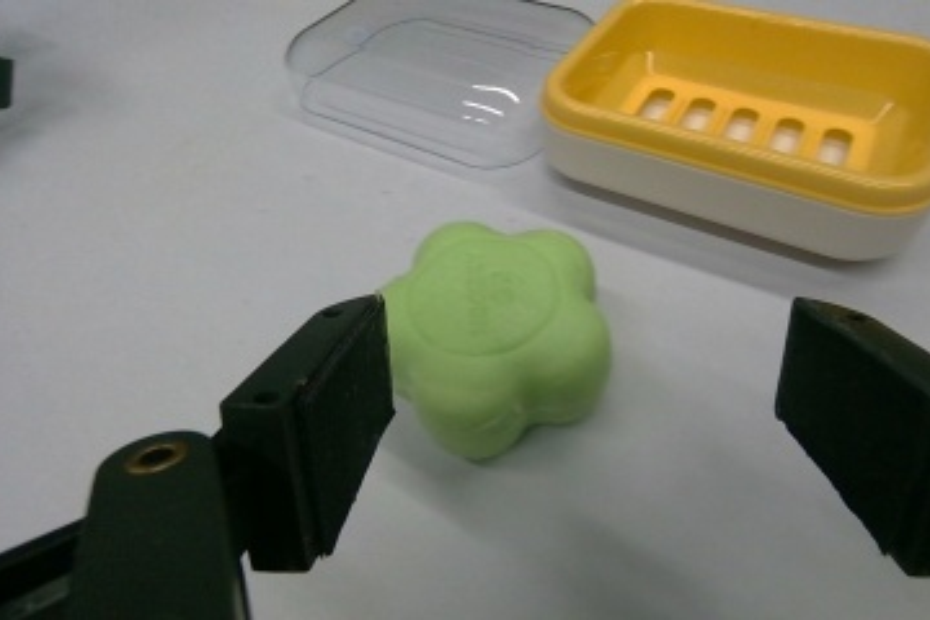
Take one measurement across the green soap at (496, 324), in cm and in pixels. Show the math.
True size ≈ 5.9 cm
Endpoints: (486, 228), (510, 446)
Size in pixels = √((510 - 486)² + (446 - 228)²) = 219 px
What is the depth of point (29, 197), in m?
0.231
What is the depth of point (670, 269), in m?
0.187
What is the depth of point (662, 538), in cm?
13.6
